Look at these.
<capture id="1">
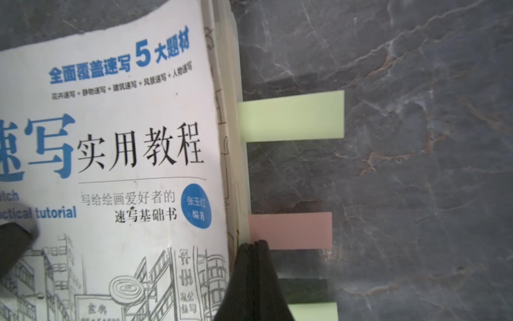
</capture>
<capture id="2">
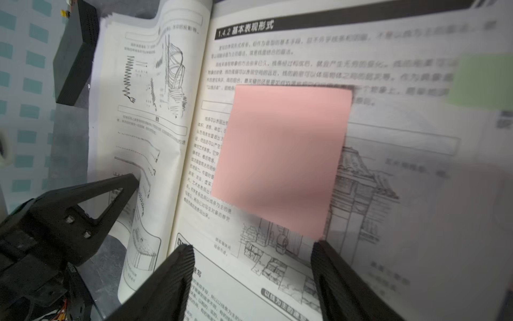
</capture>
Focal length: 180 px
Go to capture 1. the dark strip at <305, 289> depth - 11 cm
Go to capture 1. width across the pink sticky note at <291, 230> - 2 cm
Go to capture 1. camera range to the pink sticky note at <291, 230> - 10 cm
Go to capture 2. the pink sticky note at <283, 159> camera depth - 11 cm
